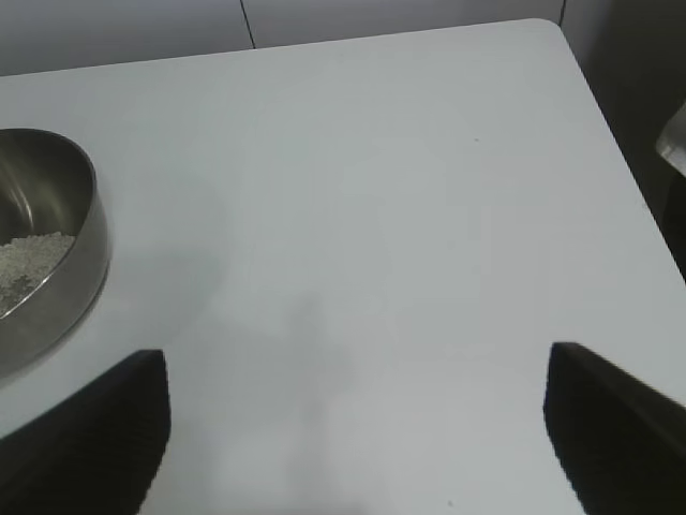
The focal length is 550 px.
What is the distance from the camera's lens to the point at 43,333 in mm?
351

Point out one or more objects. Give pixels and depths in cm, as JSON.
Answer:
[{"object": "container", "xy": [48, 248], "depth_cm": 43.4}]

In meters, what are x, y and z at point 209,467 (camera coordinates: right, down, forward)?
(-0.076, 0.124, 0.309)

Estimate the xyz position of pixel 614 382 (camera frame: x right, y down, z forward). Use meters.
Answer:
(0.047, 0.024, 0.098)

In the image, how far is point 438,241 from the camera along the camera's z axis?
408 millimetres

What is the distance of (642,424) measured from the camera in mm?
87

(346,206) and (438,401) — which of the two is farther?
(346,206)

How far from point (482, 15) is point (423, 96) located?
0.188 meters

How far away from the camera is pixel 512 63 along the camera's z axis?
562mm

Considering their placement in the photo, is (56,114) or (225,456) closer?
(225,456)

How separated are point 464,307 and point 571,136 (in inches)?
8.26

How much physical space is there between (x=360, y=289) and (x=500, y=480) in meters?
0.149

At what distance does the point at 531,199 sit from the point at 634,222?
74 mm

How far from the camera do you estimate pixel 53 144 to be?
42.9 cm

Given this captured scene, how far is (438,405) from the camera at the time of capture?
324 millimetres

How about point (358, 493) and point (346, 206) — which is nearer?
point (358, 493)

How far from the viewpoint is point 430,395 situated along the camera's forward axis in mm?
328

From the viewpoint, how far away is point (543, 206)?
1.394 feet
